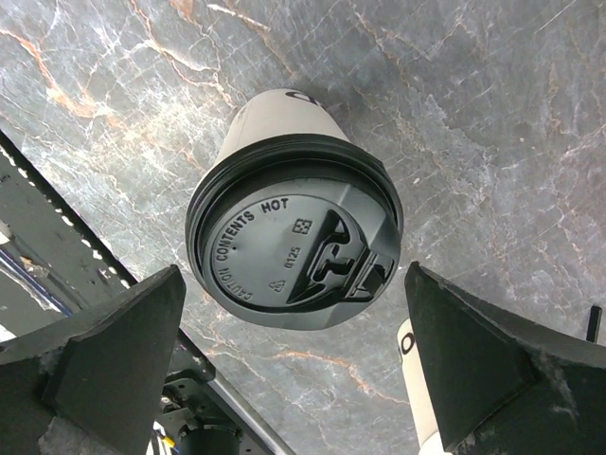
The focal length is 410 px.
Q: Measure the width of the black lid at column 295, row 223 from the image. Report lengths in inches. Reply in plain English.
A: Maybe 3 inches.
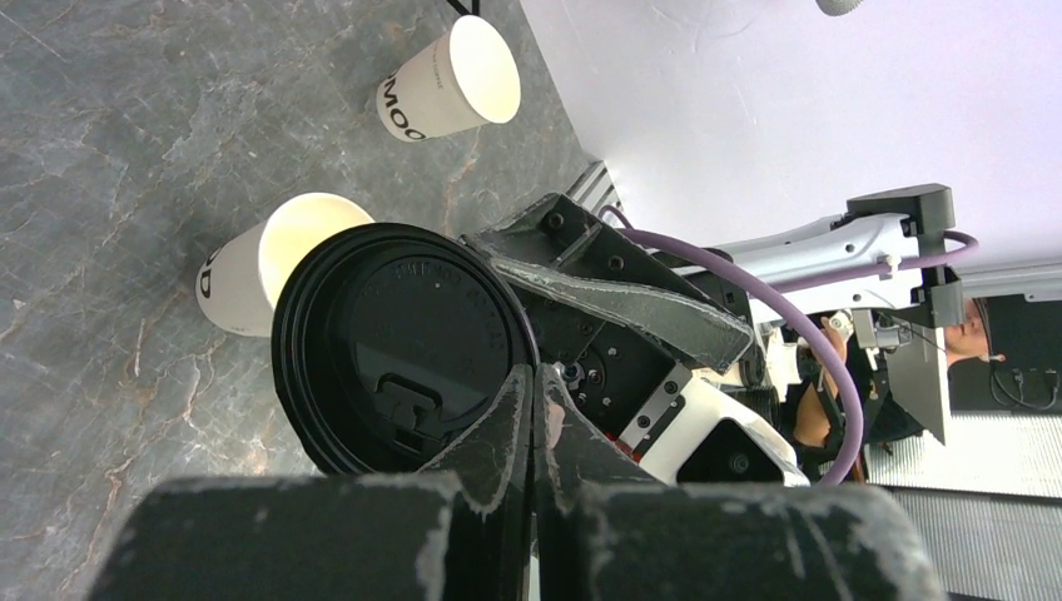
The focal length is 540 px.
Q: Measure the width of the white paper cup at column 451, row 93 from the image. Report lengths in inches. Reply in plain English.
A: Maybe 3 inches.
